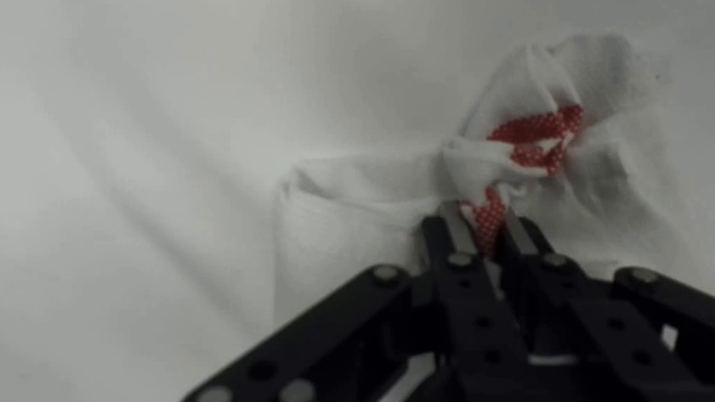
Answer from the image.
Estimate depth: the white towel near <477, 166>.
about 16.5 centimetres

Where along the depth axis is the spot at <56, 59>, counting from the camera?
about 18.7 centimetres

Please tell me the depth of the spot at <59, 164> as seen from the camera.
about 20.3 centimetres

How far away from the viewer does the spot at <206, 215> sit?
about 20.1 centimetres

